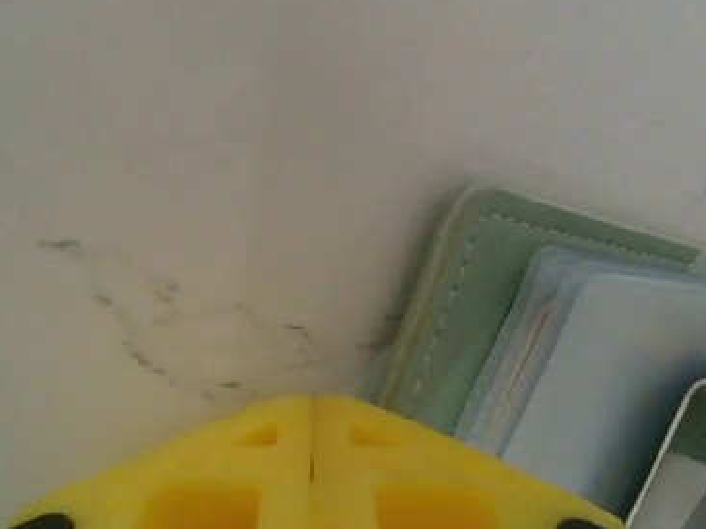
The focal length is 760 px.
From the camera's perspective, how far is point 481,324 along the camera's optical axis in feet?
0.345

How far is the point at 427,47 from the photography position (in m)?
0.084

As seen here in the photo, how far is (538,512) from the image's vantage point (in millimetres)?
69

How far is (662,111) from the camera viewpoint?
11.2 centimetres

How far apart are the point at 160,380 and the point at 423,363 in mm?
36

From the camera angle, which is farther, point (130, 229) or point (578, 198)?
point (578, 198)

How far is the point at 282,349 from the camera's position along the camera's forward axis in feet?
0.295

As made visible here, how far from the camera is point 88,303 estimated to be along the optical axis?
7.3 cm

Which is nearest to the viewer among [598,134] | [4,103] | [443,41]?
[4,103]

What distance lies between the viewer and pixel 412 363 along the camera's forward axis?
10.0 centimetres

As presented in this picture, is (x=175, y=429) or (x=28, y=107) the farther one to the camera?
(x=175, y=429)

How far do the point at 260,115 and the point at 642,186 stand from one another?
68mm

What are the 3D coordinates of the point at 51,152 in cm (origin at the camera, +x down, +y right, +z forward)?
(-1.0, -2.7, 6.5)

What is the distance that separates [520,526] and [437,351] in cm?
3.7

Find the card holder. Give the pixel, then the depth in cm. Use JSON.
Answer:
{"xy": [435, 303], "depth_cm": 9.8}

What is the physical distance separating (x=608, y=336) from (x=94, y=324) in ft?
0.254

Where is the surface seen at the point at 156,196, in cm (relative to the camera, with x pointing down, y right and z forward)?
(-0.7, -1.9, 7.3)

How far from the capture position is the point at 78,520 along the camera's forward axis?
6.5cm
